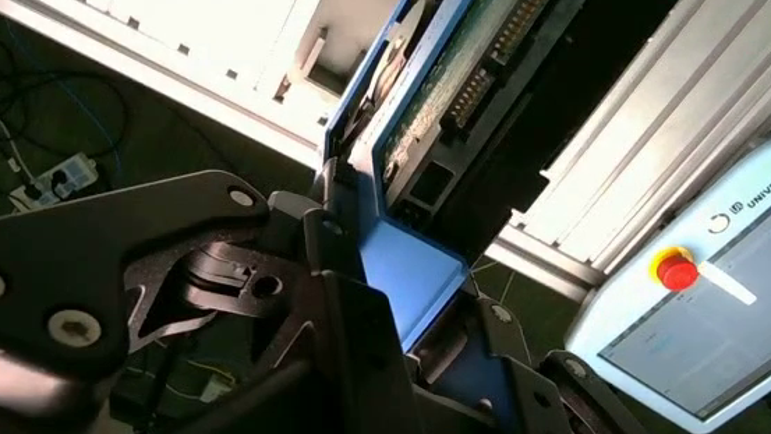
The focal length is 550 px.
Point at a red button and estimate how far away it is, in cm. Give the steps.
Location: (676, 271)
Endpoints: (667, 257), (687, 287)
Apparent size = sqrt((687 - 667)^2 + (287 - 257)^2) = 36 px
Physical size: about 3.0 cm
Distance from the camera = focal length * physical size / apparent size = 550 * 3.0 / 36 = 45.8 cm
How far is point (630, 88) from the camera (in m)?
0.434
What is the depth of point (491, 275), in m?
1.534
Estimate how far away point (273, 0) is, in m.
0.401
